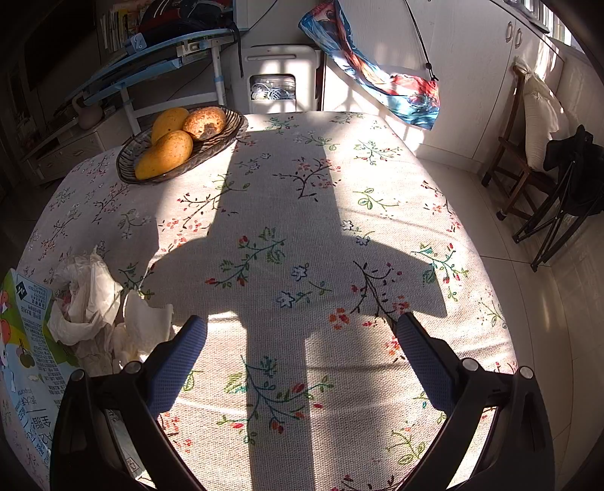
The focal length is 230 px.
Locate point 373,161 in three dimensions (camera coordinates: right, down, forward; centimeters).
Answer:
(6.4, -8.2, 18.9)

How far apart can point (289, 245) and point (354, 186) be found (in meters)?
0.072

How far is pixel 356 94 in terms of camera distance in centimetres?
74.4

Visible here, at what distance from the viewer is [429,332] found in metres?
0.104

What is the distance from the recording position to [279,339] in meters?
0.106

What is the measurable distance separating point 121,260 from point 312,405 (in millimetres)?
154

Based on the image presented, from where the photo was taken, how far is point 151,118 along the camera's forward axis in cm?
100.7

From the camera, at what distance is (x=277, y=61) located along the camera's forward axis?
25.88 inches

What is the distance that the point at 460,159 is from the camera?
0.905 meters

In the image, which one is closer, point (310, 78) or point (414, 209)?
point (414, 209)

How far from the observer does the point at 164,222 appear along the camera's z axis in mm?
148

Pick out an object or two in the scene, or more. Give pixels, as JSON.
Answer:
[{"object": "folded black chair", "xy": [566, 204]}, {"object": "carton", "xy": [34, 340]}, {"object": "wooden chair", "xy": [517, 166]}]

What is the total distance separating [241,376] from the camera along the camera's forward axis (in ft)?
0.311

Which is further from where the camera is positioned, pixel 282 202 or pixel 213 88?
pixel 213 88

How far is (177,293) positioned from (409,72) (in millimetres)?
973

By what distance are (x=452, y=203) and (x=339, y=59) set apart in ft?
2.356

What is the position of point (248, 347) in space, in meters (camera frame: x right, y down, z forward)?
(-0.026, 0.045, 0.103)

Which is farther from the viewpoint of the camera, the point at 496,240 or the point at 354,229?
the point at 496,240
